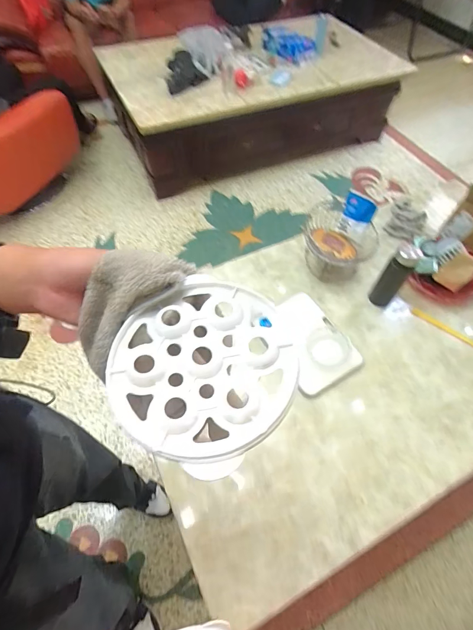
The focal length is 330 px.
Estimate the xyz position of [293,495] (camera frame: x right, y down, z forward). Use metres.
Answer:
(0.138, 0.435, 0.806)

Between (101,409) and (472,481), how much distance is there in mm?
1483

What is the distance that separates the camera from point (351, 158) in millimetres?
2568

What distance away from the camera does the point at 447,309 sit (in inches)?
43.97

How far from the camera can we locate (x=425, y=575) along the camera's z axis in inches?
43.48

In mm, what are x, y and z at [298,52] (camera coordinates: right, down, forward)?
(419, -1765, 2245)

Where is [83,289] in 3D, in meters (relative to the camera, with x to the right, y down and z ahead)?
(-0.137, -0.022, 0.299)

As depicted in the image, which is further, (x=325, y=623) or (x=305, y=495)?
(x=325, y=623)

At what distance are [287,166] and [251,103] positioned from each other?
1.626ft

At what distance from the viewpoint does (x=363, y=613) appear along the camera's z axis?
1.03 m

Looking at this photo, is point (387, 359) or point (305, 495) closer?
point (305, 495)

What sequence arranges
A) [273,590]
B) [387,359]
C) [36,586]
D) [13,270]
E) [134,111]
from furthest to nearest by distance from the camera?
[134,111] > [387,359] > [273,590] > [36,586] > [13,270]

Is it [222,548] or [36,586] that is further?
[222,548]

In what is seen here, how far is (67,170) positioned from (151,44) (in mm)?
995

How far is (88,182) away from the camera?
2.14 meters

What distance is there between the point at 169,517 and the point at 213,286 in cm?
118.0

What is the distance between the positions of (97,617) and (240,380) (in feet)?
2.10

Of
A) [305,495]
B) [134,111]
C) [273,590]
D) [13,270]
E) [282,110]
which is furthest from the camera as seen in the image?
[282,110]

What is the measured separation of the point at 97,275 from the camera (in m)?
0.29

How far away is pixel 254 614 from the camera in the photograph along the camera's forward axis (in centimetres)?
69.2

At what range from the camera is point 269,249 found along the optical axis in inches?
48.80

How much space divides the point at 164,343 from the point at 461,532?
1.46m

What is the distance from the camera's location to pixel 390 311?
1.11m
